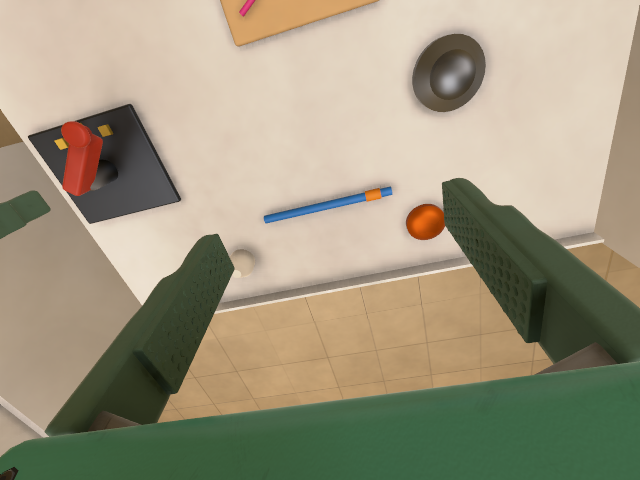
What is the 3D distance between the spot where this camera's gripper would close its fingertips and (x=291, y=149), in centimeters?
27.5

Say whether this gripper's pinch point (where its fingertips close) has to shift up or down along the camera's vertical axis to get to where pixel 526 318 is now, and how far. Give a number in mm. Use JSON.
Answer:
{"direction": "down", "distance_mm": 25}

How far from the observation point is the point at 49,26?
336mm

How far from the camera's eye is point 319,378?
6.558ft

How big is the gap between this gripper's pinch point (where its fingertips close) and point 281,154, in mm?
279

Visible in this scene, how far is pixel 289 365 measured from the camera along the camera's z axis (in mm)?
1943

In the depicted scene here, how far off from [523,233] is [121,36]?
43.4cm

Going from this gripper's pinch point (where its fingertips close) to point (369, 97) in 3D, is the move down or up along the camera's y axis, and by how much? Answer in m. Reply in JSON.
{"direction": "up", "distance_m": 0.162}

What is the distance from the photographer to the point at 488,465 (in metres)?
0.035

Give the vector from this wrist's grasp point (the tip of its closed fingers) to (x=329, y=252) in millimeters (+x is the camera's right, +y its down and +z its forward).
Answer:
(10, 24, 325)

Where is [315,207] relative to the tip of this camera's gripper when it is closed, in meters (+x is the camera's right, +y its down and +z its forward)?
(-0.010, -0.040, 0.276)

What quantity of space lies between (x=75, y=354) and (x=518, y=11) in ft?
3.265

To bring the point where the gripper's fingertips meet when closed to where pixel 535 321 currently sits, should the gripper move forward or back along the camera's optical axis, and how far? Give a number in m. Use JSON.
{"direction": "back", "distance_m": 0.067}

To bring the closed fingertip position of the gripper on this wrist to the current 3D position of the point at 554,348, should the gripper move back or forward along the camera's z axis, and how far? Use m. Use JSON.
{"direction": "back", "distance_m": 0.070}

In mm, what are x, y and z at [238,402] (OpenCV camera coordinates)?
(-571, 1139, 2160)

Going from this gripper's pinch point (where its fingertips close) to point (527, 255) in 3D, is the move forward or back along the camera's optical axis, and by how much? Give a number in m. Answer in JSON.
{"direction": "back", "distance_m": 0.067}

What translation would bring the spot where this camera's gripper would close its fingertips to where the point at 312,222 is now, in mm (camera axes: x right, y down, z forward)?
(-15, -20, 300)

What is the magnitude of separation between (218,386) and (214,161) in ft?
6.780

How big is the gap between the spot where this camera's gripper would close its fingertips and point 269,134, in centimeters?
28.0

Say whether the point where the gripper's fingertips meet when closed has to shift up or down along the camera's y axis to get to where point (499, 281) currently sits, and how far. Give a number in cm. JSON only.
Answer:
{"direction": "down", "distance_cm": 1.7}
